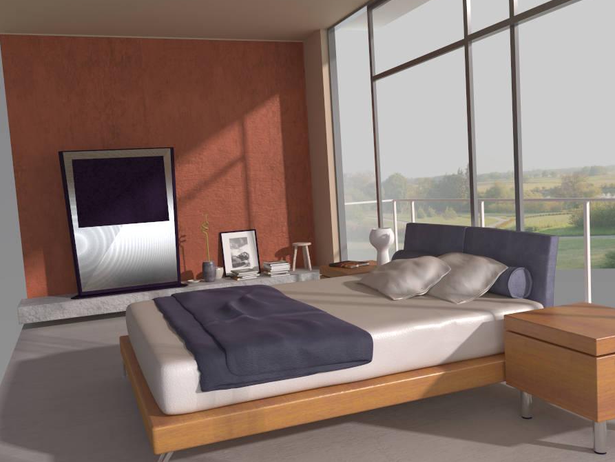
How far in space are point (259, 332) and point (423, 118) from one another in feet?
70.9

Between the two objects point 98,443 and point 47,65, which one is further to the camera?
point 47,65

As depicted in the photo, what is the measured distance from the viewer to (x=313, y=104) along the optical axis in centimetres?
768

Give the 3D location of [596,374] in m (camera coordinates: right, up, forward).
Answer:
(1.29, -0.64, 2.72)

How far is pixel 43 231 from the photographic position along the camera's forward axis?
6.84 metres

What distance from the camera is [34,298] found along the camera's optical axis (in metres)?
6.79

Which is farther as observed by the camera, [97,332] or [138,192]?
[138,192]

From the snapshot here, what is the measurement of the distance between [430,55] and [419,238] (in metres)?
1.69

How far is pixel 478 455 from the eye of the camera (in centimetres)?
288

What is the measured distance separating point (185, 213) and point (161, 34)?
2.08 meters

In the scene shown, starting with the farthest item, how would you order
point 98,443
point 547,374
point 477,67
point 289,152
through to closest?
point 477,67
point 289,152
point 98,443
point 547,374

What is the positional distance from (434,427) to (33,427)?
234 centimetres

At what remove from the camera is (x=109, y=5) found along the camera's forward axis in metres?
5.90

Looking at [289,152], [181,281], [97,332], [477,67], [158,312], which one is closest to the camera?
[158,312]

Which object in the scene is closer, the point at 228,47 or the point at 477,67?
the point at 228,47

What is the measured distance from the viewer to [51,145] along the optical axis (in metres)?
6.83

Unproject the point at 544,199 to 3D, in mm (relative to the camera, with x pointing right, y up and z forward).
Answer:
(2046, 270, 5279)

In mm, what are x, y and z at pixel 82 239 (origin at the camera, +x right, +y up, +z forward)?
(-2412, -93, 6562)

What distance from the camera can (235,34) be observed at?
7314 millimetres

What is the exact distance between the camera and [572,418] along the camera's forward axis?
10.6 feet

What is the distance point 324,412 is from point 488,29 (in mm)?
3178

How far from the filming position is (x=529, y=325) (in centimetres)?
311

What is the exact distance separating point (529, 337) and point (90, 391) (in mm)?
2921
